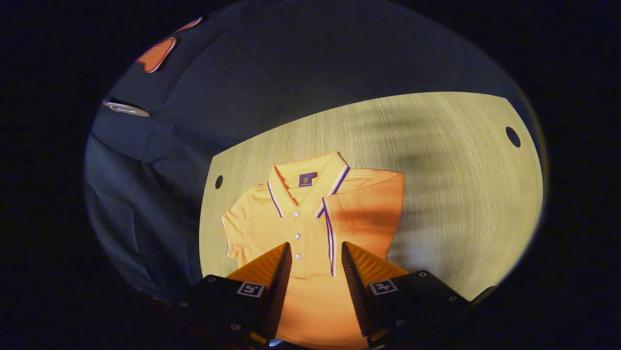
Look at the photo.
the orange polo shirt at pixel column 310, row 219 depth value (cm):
25.2
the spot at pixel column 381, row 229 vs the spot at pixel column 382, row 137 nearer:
spot at pixel column 381, row 229
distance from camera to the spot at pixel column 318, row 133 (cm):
32.3
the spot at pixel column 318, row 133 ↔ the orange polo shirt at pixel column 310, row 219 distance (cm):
19.8
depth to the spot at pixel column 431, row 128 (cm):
20.1
